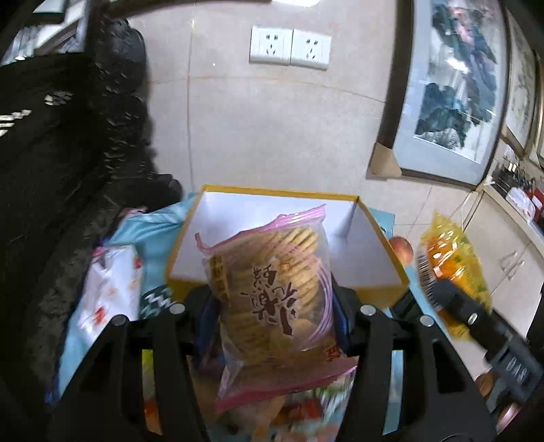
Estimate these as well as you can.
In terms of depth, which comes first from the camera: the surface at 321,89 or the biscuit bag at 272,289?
the biscuit bag at 272,289
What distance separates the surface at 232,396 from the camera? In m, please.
0.070 m
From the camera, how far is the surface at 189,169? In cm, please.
48.5 cm
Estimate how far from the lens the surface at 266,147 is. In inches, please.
18.8 in
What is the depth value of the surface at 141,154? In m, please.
0.363 m
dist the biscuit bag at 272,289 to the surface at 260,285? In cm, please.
0.6 cm
